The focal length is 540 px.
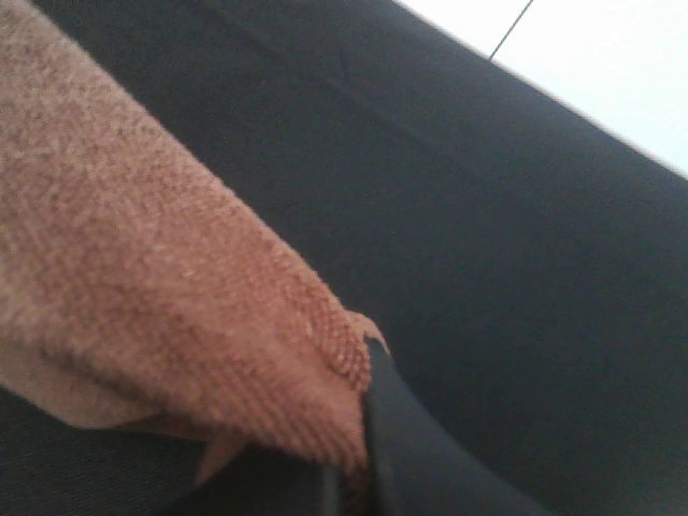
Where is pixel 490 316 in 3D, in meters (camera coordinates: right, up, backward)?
(0.095, -0.050, -0.351)

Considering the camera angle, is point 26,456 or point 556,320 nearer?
point 26,456

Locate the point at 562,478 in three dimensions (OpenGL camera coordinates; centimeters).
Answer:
(12.2, -13.4, -30.4)

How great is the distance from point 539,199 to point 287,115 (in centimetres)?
20.8

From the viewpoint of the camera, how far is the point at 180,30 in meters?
0.390

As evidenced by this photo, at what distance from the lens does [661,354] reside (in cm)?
38.4

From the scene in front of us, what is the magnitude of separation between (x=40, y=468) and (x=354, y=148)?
27.6 cm

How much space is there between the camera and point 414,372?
306mm

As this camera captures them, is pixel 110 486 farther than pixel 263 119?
No

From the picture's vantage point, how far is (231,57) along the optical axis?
39.7cm

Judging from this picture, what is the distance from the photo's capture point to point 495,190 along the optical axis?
1.384ft

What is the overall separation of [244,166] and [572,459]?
0.866 ft

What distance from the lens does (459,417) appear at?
0.994 feet

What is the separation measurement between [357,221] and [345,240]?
20 millimetres

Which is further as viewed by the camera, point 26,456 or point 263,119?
point 263,119

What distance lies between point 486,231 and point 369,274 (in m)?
0.110

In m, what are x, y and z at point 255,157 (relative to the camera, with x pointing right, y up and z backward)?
(-0.059, 0.054, -0.354)

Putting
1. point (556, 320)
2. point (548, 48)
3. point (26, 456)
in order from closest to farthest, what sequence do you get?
point (26, 456)
point (556, 320)
point (548, 48)

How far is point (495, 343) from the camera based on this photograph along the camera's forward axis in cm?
34.0

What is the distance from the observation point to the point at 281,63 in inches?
16.42

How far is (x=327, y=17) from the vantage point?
1.557ft

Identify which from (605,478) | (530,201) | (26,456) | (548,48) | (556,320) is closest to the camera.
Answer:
(26,456)

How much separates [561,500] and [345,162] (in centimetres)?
24.9
